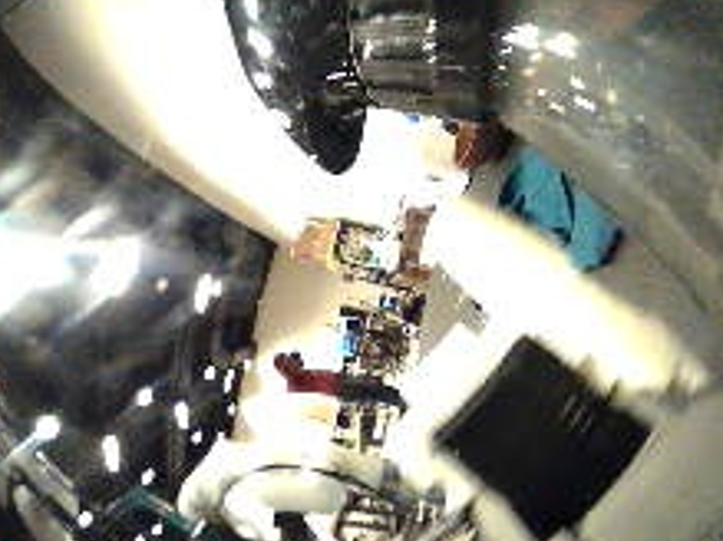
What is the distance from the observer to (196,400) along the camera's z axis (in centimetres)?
396.2

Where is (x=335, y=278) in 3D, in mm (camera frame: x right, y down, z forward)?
(-535, 174, 5100)

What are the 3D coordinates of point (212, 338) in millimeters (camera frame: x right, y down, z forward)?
(-2739, 1302, 4249)

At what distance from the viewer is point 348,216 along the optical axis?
7.187ft

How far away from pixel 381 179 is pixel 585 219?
4.398 ft

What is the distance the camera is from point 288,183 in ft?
6.16

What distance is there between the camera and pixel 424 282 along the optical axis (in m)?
1.66

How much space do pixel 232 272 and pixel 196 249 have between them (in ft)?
3.28

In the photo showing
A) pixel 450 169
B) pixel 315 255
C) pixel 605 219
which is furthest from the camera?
pixel 315 255

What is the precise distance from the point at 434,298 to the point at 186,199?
3705 millimetres

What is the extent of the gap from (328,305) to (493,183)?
15.534 feet

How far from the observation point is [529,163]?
0.35m

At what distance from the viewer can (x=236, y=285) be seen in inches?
180.11

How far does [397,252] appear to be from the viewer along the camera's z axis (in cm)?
160.3

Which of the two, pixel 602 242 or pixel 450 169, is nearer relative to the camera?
pixel 602 242

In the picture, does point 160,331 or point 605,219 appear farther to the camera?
point 160,331

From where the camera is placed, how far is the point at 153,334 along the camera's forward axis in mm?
2982

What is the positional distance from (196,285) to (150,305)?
860 millimetres

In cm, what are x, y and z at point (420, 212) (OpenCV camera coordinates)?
(39.2, -37.7, 159.7)

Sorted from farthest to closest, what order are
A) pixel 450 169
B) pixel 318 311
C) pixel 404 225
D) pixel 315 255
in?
1. pixel 318 311
2. pixel 315 255
3. pixel 404 225
4. pixel 450 169

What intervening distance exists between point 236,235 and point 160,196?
1.69 m

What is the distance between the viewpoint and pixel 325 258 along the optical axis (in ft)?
7.83
